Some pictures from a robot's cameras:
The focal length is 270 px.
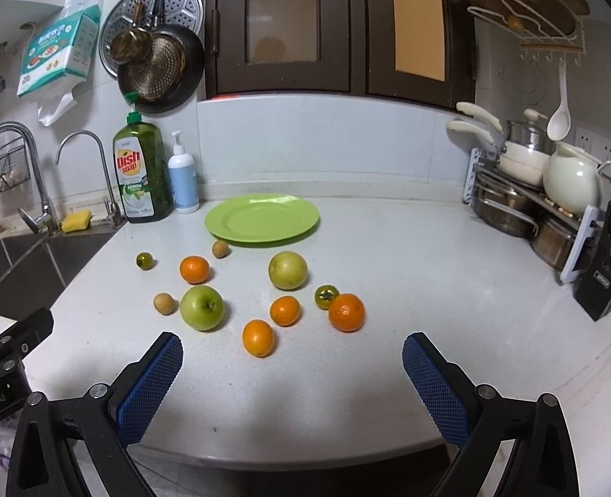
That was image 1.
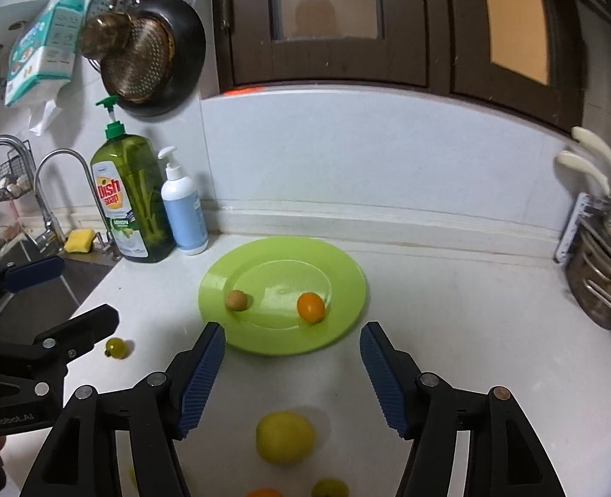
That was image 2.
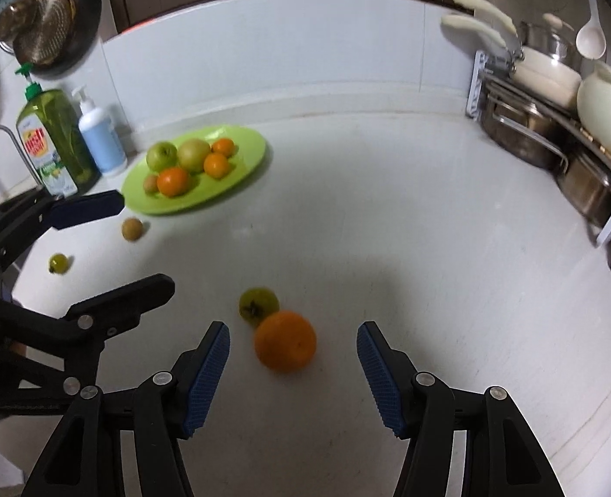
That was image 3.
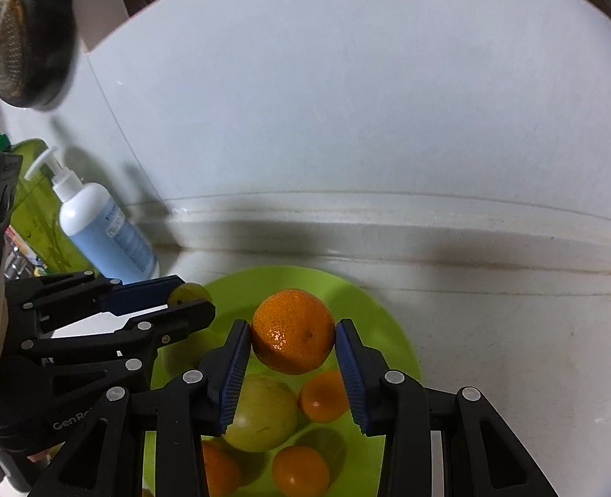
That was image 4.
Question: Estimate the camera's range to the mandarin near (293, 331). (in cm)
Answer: 10.8 centimeters

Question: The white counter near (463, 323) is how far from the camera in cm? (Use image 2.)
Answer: 30.3 centimeters

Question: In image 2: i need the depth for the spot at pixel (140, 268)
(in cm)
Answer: 41.2 centimeters

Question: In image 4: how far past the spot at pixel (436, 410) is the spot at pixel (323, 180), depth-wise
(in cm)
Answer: 14.3 centimeters

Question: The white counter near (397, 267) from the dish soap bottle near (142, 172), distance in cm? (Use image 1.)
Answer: 52.3 centimeters

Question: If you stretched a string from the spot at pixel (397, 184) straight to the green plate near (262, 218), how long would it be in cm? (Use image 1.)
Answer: 36.4 centimeters

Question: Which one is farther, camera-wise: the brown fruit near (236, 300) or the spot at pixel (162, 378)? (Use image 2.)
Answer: the brown fruit near (236, 300)

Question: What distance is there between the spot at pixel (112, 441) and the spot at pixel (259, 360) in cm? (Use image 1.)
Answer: 21.9 centimeters

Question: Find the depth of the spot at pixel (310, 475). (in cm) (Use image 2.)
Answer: 17.0 centimeters

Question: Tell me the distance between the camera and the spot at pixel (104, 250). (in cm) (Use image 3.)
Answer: 26.6 centimeters

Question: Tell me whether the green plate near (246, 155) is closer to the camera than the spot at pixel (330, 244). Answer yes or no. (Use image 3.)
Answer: no

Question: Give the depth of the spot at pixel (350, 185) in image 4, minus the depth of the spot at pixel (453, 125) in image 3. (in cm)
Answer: -24.1 centimeters

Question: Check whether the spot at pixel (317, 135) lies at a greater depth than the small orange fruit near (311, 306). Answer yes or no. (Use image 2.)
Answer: yes

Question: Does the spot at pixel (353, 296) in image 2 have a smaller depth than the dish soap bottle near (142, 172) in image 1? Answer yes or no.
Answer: yes

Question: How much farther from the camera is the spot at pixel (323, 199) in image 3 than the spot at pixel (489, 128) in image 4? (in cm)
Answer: 16.1 centimeters

